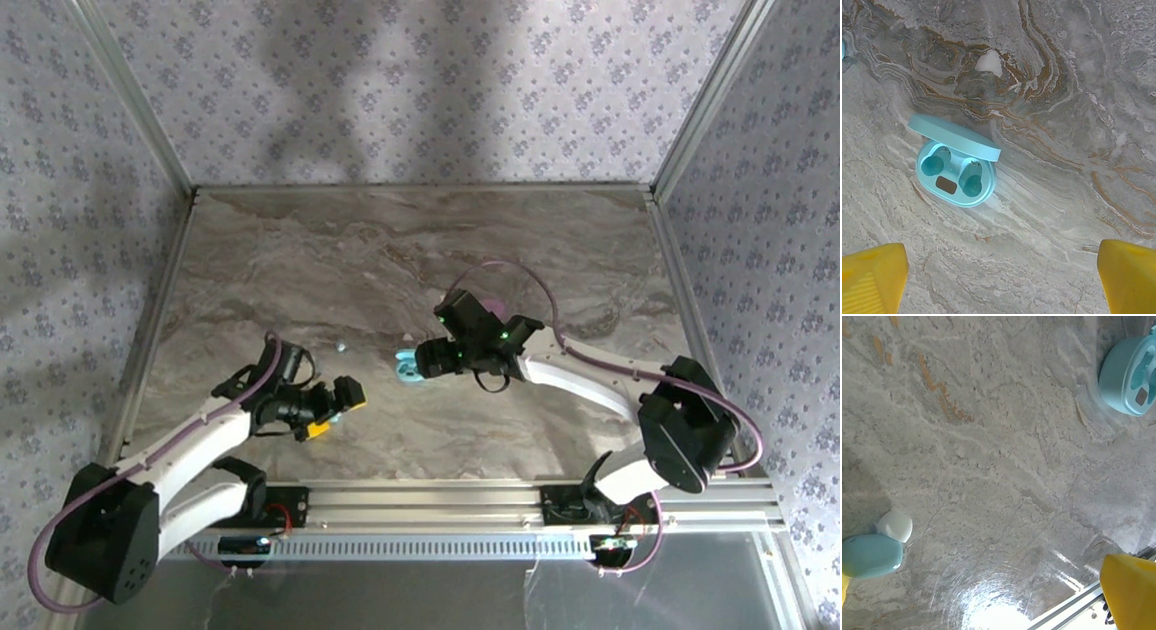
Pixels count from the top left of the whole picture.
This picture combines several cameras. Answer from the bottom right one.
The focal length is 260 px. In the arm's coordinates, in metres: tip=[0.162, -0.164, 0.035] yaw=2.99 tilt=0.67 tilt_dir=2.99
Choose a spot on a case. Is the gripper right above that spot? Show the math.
Case: pixel (1132, 369)
Spot straight below the gripper: (930, 531)
Gap right in the image ≈ 0.116 m
Gap up in the image ≈ 0.062 m
Image right, in the arm's axes = (cos(yaw), sin(yaw)) = (cos(2.99), sin(2.99)) = (-0.989, 0.151)
Image up, in the arm's axes = (-sin(yaw), cos(yaw)) = (-0.151, -0.989)
Move = gap right × image right + gap up × image up = 0.116 × (-0.989, 0.151) + 0.062 × (-0.151, -0.989) = (-0.124, -0.044) m
Target = tip + move = (0.162, -0.164) + (-0.124, -0.044) = (0.038, -0.208) m
Length of the move = √((-0.124)² + (-0.044)²) = 0.132 m
Lined up (within 0.02 m)? 0.132 ≥ 0.02, so no
